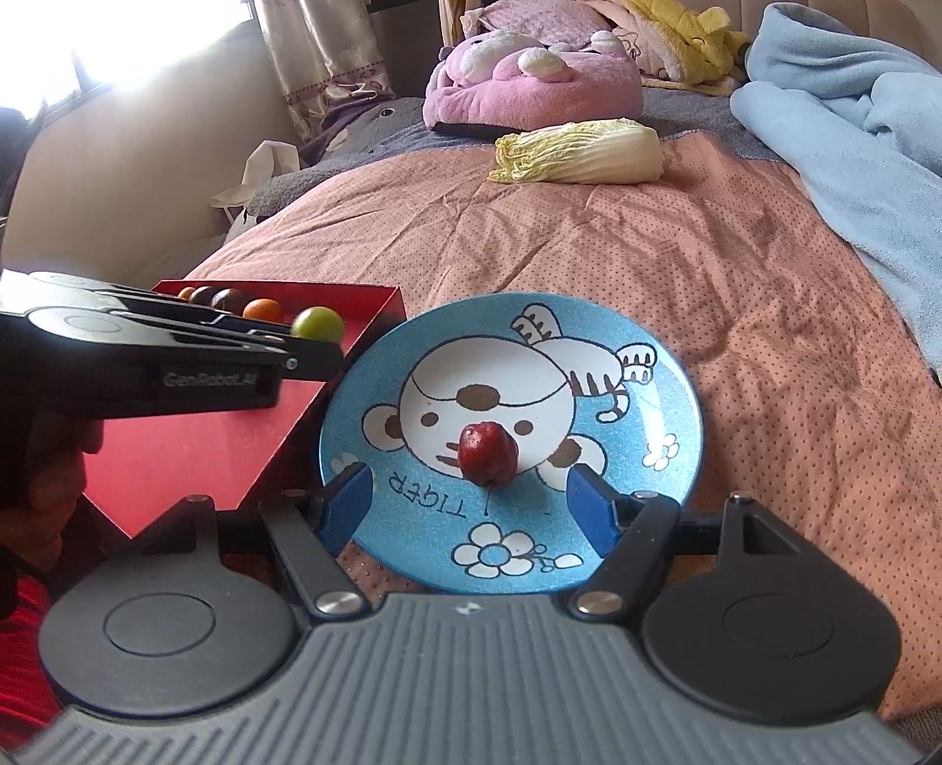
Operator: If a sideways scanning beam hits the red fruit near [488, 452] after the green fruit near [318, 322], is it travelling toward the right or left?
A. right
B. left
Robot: A.
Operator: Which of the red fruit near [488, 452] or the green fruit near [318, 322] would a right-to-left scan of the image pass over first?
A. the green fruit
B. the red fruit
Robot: B.
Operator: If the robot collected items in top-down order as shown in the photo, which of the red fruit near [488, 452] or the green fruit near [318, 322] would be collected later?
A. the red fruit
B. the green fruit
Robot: A.
